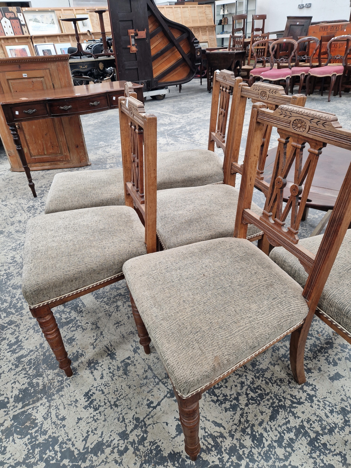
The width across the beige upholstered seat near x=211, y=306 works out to 0.47 metres.
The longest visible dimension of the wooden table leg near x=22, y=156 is 0.54 metres.
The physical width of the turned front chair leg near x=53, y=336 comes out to 0.05 metres.
